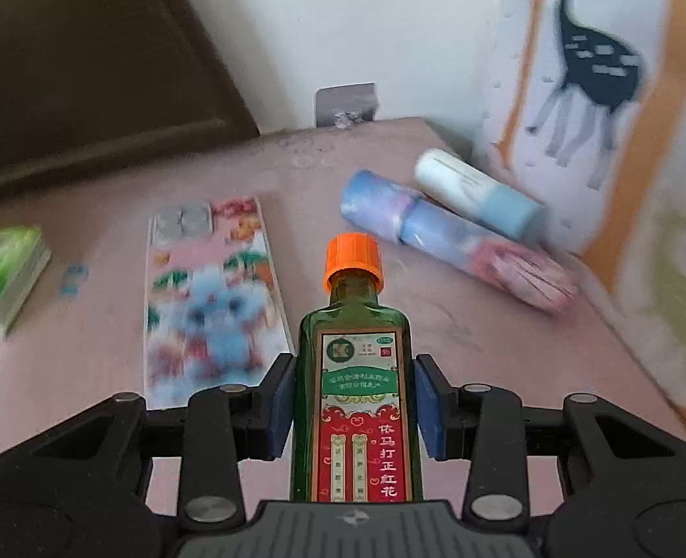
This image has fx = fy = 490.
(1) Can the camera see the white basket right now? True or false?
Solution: False
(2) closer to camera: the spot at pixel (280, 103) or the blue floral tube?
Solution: The blue floral tube.
